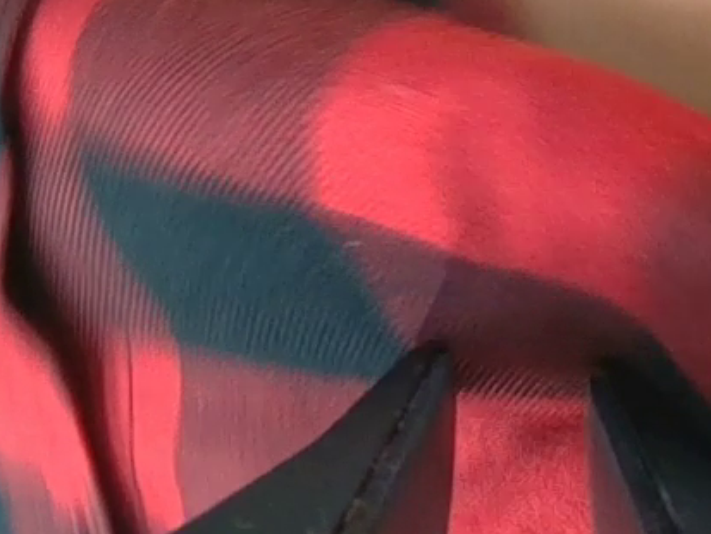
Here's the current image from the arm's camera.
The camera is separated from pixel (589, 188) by 11 centimetres.
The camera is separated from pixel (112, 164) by 17 centimetres.
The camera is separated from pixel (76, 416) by 20 centimetres.
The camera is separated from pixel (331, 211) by 14 centimetres.
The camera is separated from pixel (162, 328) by 18 centimetres.
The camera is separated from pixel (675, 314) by 11 centimetres.
